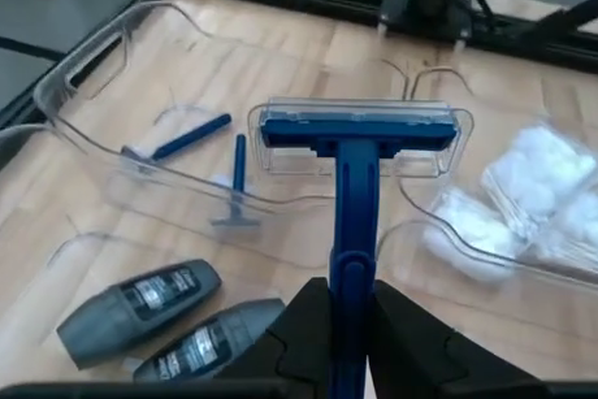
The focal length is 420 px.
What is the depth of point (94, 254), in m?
0.339
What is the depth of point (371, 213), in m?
0.092
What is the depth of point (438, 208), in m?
0.379
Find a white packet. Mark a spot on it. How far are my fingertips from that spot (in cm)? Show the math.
Where the fingertips would meet: at (349, 302), depth ~ 11.0 cm
White packet: at (547, 167), depth ~ 33.8 cm
Forward = object depth - fingertip depth = 33.8 - 11.0 = 22.8 cm
Right of the fingertips ~ 18.2 cm
Down from the fingertips ~ -6.9 cm
Distance = sqrt(forward**2 + right**2 + down**2) = sqrt(22.8**2 + 18.2**2 + (-6.9)**2) = 30.0 cm
